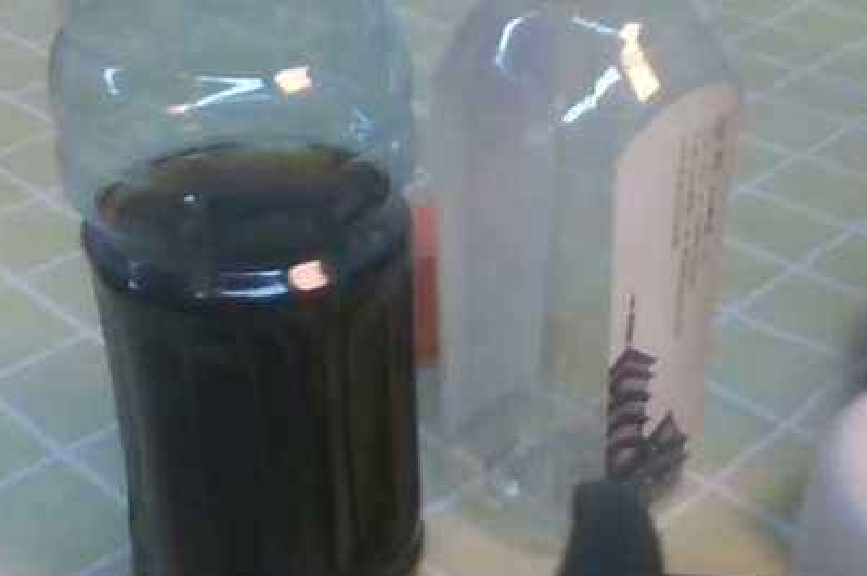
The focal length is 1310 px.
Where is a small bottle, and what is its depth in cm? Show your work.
Position in the image: (586, 89)
Edge pixels: (436, 158), (731, 158)
Size in the image = 731 - 436 = 295 px
Actual size: about 6.7 cm
Depth = focal length * actual size / size in the image = 1310 * 6.7 / 295 = 29.8 cm
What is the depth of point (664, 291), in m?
0.30
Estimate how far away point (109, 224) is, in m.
0.26
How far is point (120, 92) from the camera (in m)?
0.25
